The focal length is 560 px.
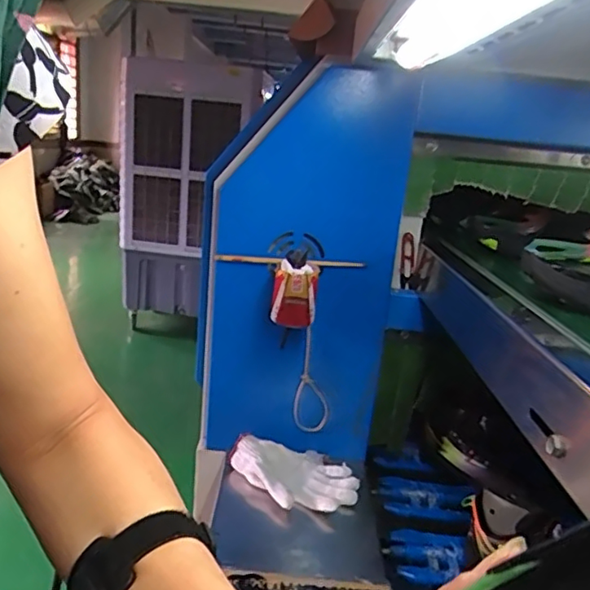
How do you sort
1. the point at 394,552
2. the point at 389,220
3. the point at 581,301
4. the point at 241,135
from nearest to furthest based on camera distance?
1. the point at 581,301
2. the point at 394,552
3. the point at 389,220
4. the point at 241,135

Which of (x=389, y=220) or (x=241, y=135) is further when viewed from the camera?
(x=241, y=135)

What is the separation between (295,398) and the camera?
94.0 cm

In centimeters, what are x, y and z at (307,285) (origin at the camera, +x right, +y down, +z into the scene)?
(1.8, -1.4, 82.0)

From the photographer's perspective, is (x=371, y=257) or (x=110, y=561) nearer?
(x=110, y=561)

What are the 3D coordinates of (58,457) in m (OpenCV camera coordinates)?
(-0.136, 0.094, 0.325)

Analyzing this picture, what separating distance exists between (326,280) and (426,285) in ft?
0.533

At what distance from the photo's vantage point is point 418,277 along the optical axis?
91.2 cm

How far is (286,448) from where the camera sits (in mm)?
940

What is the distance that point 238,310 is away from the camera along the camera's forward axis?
92.8cm

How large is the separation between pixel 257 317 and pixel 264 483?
0.842ft

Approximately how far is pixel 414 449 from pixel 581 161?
1.861ft

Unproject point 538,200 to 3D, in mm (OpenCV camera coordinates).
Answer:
(397, -154, 920)

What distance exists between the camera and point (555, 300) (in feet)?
1.980

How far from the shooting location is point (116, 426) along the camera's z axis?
0.350 m

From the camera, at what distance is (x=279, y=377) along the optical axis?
36.82 inches

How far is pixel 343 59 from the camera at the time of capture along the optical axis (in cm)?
82.8

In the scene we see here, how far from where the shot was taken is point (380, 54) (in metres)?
0.734

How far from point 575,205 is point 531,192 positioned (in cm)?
7.5

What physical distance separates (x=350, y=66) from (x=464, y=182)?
25.1 centimetres

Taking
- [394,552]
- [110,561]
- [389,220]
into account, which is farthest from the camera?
[389,220]

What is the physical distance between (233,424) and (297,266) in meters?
0.309

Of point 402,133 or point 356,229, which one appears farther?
point 356,229
